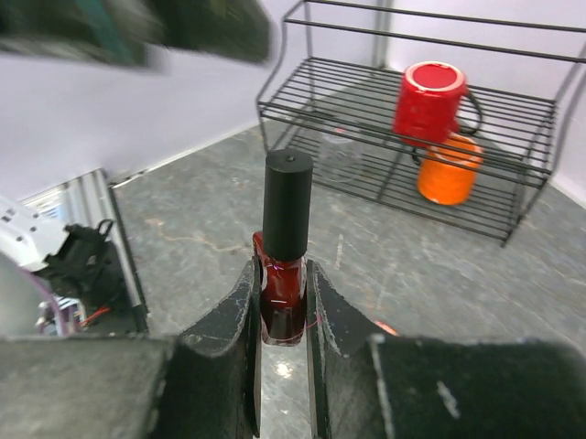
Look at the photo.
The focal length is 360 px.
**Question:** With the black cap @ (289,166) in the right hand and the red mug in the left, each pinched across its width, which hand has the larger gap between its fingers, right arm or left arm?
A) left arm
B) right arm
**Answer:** A)

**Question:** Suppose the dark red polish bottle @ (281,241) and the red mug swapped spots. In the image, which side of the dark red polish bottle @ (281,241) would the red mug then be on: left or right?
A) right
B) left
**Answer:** B)

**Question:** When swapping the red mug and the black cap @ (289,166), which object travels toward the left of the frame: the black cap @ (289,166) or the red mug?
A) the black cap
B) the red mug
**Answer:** B)

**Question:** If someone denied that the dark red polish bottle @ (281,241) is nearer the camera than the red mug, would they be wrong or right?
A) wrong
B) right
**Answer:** A)

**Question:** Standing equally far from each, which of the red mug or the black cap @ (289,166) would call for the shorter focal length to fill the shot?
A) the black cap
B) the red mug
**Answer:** B)

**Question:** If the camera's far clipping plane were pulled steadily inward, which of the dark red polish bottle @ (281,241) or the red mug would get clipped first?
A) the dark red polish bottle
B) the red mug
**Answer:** B)

